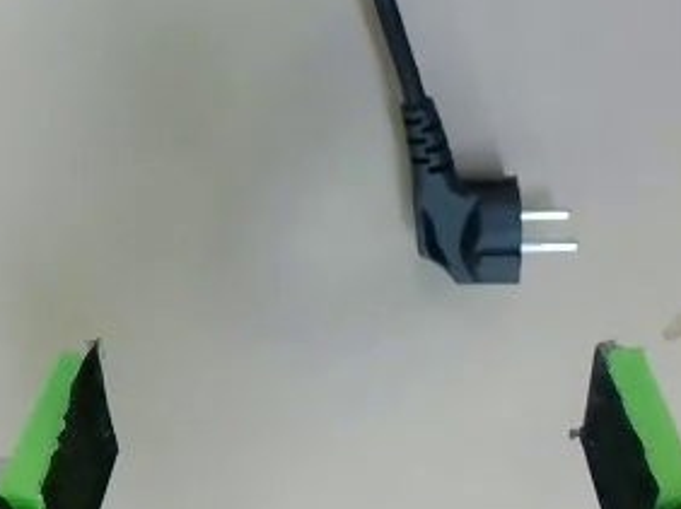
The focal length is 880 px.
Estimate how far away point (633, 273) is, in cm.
31.0
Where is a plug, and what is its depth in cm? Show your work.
Position in the image: (469, 218)
Opposite edges: (424, 257), (488, 179)
Size in pixels = sqrt((488 - 424)^2 + (257 - 179)^2) = 101 px
True size ≈ 3.2 cm
Distance = focal length * true size / size in pixels = 880 * 3.2 / 101 = 27.9 cm
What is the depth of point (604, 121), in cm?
30.0
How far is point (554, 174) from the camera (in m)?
0.30
